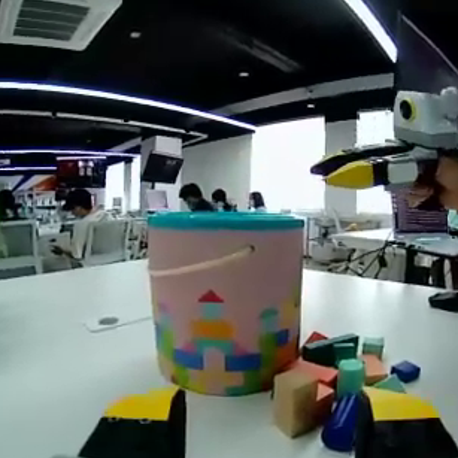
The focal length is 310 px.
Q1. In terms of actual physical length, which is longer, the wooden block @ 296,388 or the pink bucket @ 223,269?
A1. the pink bucket

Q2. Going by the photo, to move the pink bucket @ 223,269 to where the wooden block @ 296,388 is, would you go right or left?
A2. right

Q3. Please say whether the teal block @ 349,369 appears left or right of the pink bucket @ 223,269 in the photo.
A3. right

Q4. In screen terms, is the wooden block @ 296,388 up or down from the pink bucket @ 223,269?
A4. down

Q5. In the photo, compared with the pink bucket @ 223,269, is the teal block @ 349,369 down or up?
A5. down

